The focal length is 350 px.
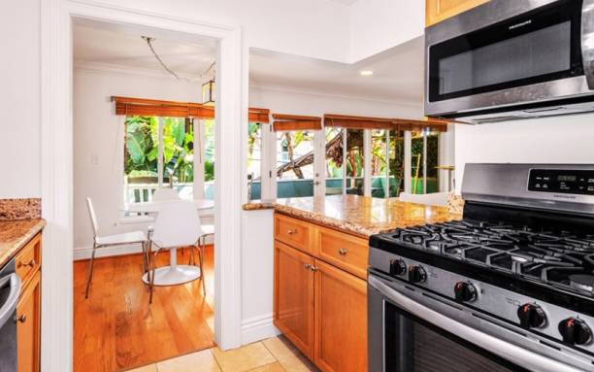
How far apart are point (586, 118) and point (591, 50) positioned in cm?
48

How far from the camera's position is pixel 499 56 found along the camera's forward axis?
1.25m

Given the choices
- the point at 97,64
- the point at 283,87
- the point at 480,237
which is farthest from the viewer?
the point at 283,87

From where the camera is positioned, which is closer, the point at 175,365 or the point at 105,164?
the point at 175,365

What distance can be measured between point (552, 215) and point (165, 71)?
424 cm

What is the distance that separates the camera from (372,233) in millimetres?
1437

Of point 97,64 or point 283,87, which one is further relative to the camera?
point 283,87

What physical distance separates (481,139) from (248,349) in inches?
70.5

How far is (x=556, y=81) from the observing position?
3.59 ft

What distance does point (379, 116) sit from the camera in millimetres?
6410

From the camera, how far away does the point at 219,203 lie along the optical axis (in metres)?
2.17

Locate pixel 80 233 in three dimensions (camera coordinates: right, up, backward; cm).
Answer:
(-257, -56, -400)

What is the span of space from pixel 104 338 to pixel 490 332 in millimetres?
2314

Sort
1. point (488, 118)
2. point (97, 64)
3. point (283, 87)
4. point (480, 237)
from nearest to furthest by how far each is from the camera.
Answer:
point (480, 237)
point (488, 118)
point (97, 64)
point (283, 87)

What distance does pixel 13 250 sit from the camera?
1.15 m

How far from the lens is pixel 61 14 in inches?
64.1

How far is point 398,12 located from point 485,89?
1.09m

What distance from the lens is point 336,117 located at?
227 inches

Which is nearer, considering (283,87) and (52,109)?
(52,109)

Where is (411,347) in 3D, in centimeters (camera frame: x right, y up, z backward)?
(40, -57, -128)

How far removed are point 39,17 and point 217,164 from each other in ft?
3.84

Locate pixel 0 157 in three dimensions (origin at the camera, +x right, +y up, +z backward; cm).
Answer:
(-143, 14, -159)

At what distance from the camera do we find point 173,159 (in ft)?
15.4
